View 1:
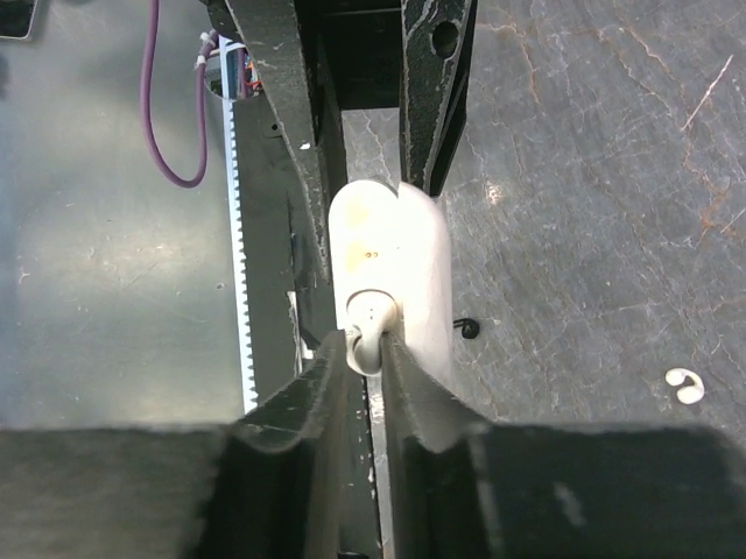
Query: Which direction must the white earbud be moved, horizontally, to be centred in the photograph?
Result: left
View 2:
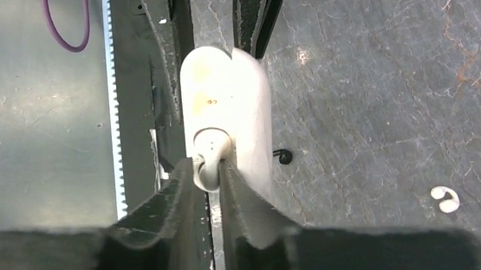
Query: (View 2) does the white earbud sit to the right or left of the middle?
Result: right
